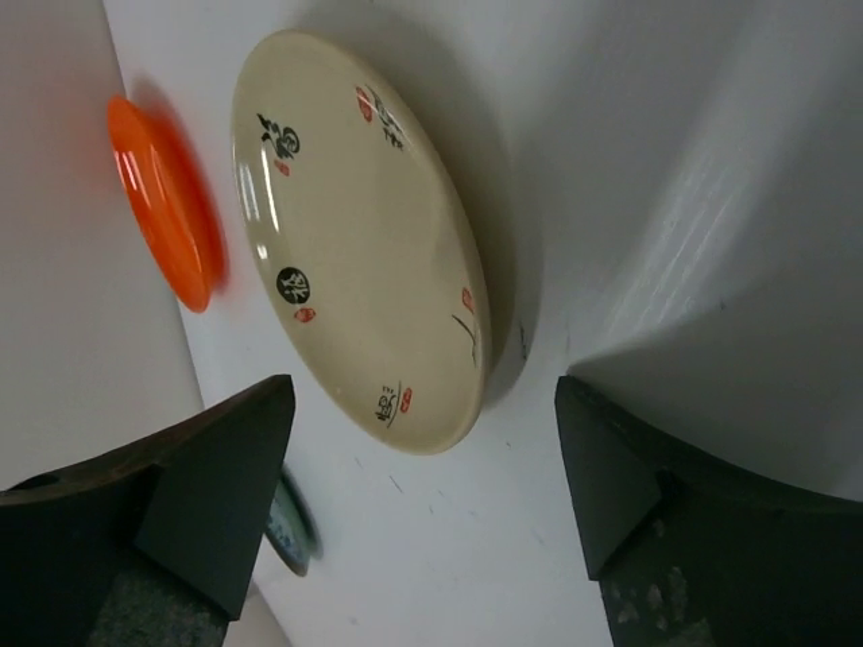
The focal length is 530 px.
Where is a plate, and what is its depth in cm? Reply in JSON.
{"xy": [364, 248], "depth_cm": 19.2}
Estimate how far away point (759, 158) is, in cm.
8.8
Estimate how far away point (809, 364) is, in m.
0.10
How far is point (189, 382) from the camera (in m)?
0.61
